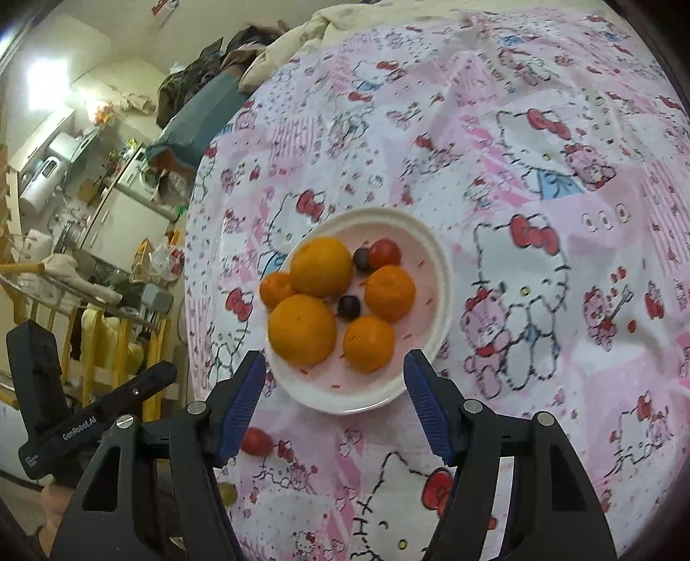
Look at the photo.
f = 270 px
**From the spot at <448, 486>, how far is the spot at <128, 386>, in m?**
0.241 metres.

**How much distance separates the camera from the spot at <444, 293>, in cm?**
18.7 centimetres.

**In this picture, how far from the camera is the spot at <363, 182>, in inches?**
11.5 inches.

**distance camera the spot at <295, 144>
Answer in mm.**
402 millimetres.

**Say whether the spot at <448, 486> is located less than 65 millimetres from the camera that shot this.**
No.

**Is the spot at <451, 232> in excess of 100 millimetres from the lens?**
Yes.

